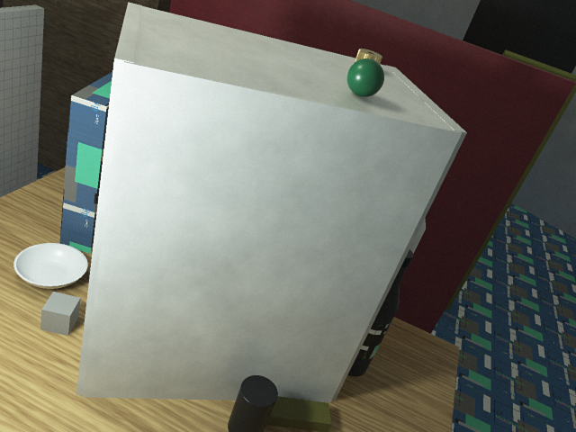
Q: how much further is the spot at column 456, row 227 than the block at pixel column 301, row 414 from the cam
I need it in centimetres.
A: 51.7
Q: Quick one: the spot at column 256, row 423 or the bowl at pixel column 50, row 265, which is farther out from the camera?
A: bowl at pixel column 50, row 265
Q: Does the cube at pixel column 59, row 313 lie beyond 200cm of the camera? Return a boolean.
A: false
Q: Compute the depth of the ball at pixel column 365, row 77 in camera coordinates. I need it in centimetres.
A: 54.6
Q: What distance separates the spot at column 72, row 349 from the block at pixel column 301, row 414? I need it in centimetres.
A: 33.1
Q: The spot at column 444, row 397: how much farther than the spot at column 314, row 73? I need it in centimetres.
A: 26.2
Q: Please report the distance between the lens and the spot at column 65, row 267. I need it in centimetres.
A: 86.1
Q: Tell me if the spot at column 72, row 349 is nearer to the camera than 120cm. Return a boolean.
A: true
